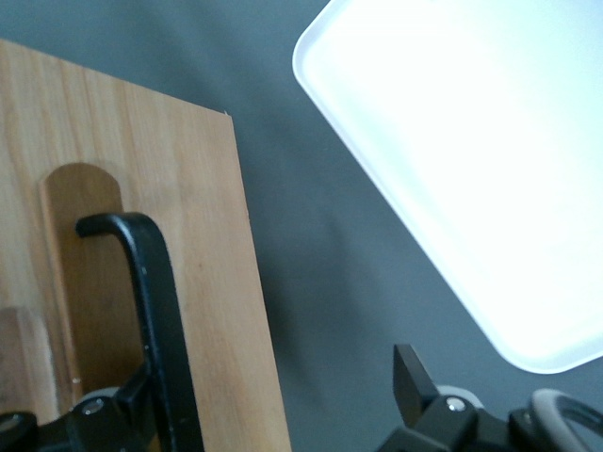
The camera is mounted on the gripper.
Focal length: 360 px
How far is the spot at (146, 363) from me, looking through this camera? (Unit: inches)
The estimated depth of the spot at (146, 363) from the camera is 4.6 in.
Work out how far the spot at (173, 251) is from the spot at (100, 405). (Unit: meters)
The 3D distance between the spot at (173, 251) and the spot at (100, 405) comes to 0.088 m.
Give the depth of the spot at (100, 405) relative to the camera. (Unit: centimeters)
In this image, the depth of the spot at (100, 405) is roughly 9.8 cm.
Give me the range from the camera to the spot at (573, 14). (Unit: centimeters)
The spot at (573, 14) sits 27.3 cm from the camera.
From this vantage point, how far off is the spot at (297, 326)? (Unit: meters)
The camera sees the spot at (297, 326) at a depth of 0.413 m.
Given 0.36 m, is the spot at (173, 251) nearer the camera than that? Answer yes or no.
yes
